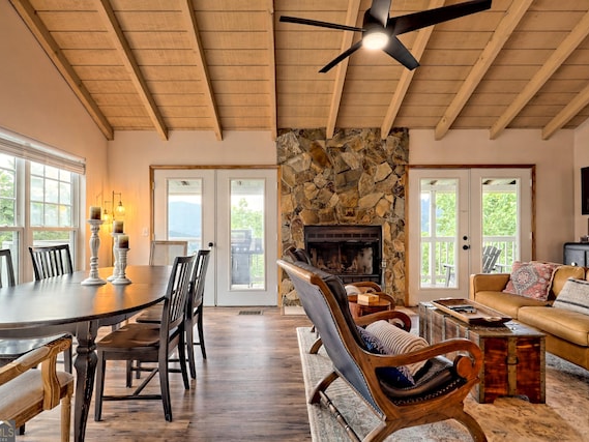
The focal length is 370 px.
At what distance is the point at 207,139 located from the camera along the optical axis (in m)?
5.37

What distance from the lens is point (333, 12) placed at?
366 cm

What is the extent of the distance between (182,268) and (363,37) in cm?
199

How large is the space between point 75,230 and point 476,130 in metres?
5.73

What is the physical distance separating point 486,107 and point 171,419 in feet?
16.9

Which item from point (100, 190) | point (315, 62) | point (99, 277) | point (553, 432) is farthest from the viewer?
point (100, 190)

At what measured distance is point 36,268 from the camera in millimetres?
2743

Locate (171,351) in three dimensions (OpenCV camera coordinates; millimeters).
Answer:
(-788, 833, 2333)

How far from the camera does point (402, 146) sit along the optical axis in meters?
5.44

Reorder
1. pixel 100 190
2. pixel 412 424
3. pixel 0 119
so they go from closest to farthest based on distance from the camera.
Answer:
pixel 412 424 < pixel 0 119 < pixel 100 190

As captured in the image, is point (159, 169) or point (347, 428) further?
point (159, 169)

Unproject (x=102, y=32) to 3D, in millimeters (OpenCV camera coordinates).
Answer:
(-2015, -1981, 3812)

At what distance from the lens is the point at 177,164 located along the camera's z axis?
5.35 metres

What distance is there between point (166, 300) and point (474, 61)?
4.21 m

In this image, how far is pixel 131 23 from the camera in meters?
3.67

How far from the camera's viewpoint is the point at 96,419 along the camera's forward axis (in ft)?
7.07

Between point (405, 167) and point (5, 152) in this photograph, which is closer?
point (5, 152)

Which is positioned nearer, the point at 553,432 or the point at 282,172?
the point at 553,432

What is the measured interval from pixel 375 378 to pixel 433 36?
12.1ft

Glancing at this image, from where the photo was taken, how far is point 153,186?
5.33 m

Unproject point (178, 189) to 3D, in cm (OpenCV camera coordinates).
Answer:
(-170, -46, 536)

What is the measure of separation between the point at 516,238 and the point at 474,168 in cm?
120

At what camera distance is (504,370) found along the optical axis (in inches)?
96.6
